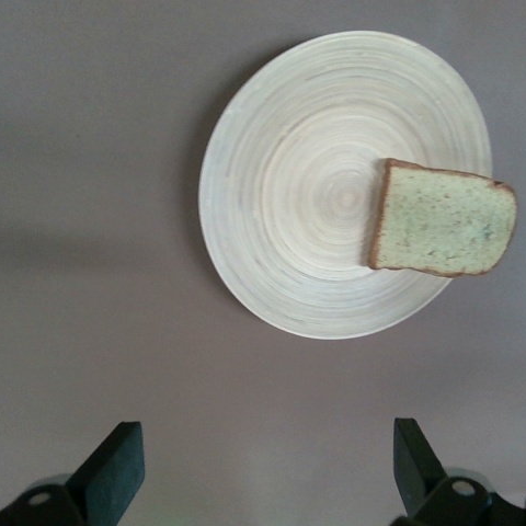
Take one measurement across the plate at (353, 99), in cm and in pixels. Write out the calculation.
Physical size: about 29.5 cm
Opposite edges: (283, 330), (396, 36)
Apparent size = sqrt((396 - 283)^2 + (330 - 36)^2) = 315 px
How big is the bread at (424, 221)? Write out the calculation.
Physical size: about 14.2 cm
Opposite edges: (378, 213), (511, 236)
Apparent size = sqrt((511 - 378)^2 + (236 - 213)^2) = 135 px
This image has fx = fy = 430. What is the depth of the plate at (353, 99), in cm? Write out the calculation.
Distance from the camera = focal length * physical size / apparent size = 430 * 29.5 / 315 = 40.3 cm
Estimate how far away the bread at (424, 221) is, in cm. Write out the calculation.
Distance from the camera = focal length * physical size / apparent size = 430 * 14.2 / 135 = 45.2 cm
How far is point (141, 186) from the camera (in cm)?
39.0
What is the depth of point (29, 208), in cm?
37.1
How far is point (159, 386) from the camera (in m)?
0.469
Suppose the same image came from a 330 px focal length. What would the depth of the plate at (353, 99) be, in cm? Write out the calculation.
Distance from the camera = focal length * physical size / apparent size = 330 * 29.5 / 315 = 30.9 cm
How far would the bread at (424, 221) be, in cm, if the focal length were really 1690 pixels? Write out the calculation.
Distance from the camera = focal length * physical size / apparent size = 1690 * 14.2 / 135 = 177.8 cm
